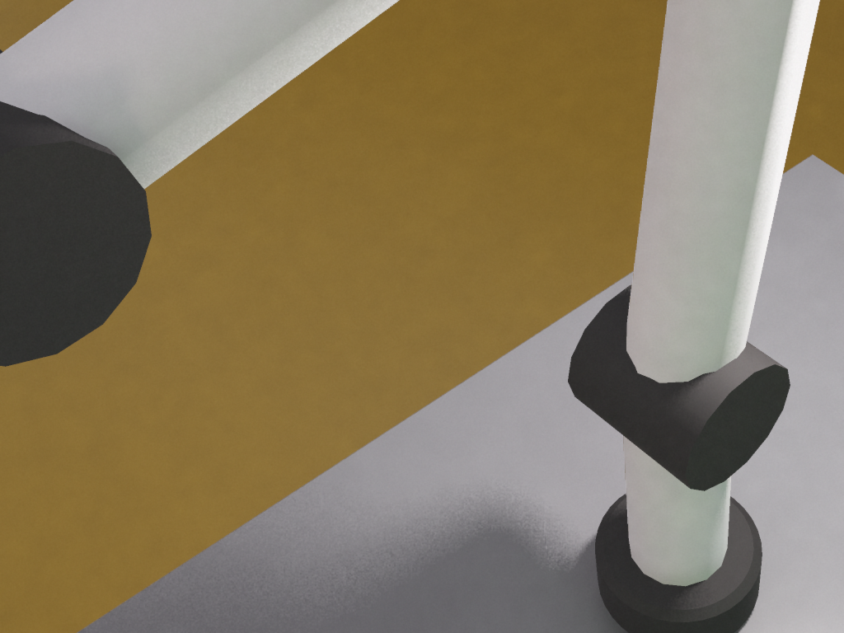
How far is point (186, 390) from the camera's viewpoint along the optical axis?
70.25 inches

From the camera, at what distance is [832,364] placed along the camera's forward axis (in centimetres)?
68.9

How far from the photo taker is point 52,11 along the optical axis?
246.8 cm

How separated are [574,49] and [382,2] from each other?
1901 millimetres

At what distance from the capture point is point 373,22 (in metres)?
2.286

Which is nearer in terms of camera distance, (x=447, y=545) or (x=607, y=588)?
(x=607, y=588)

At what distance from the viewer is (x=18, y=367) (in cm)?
186.2

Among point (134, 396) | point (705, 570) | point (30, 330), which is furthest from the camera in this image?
point (134, 396)

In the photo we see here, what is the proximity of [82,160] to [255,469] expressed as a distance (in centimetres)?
142.1

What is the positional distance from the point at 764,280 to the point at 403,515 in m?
0.250

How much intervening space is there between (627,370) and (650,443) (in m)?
0.029

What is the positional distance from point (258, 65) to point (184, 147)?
0.088 ft

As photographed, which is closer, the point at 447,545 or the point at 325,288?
the point at 447,545

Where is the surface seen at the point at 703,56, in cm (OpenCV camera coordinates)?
(8.4, -7.8, 38.4)

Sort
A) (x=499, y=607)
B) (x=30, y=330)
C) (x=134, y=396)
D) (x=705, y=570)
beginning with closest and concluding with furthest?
1. (x=30, y=330)
2. (x=705, y=570)
3. (x=499, y=607)
4. (x=134, y=396)

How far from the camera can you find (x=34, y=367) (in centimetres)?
185.7

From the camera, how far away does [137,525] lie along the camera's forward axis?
5.402ft

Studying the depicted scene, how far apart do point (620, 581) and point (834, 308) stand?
0.747ft

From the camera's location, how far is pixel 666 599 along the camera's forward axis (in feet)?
1.887

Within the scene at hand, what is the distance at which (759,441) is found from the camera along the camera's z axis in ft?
1.657

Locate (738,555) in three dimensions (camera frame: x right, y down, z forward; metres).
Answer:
(0.145, 0.109, 0.584)

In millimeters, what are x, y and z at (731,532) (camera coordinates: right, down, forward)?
(143, 100, 593)

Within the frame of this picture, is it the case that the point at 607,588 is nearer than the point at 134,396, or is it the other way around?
the point at 607,588
